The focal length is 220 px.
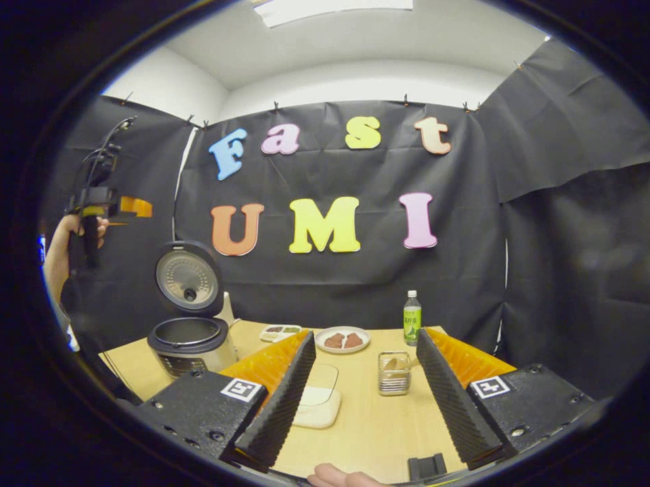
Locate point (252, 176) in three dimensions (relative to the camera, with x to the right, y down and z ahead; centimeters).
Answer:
(-43.8, -44.1, 116.9)

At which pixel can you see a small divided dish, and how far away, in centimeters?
[279, 332], 81.9 centimeters

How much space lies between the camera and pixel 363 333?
761 millimetres

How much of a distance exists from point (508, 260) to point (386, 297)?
0.677m

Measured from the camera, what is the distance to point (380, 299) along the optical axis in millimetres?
981

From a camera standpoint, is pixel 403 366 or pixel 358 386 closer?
pixel 403 366

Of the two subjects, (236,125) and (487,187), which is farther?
(236,125)

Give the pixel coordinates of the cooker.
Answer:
(191, 337)

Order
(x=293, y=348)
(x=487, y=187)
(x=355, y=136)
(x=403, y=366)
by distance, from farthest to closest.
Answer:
(x=355, y=136) > (x=487, y=187) > (x=403, y=366) > (x=293, y=348)

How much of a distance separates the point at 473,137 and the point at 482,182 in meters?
0.351

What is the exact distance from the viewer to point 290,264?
108.5 centimetres

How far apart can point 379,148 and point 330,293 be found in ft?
3.006

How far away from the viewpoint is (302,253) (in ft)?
3.556

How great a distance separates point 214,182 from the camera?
1.164 metres

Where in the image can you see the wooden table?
(367, 432)

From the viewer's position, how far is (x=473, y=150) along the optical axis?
36.30 inches

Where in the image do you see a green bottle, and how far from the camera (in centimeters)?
(411, 318), 65.5 centimeters

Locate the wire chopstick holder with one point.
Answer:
(393,373)

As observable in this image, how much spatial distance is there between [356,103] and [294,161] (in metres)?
0.604

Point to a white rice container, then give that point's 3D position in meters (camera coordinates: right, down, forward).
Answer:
[317, 406], at (-0.039, 0.403, 0.351)

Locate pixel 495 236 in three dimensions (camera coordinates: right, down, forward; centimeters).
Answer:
(85.2, -4.8, 85.0)

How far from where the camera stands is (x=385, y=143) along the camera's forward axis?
1.064 metres

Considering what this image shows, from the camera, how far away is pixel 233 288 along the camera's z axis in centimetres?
112.1
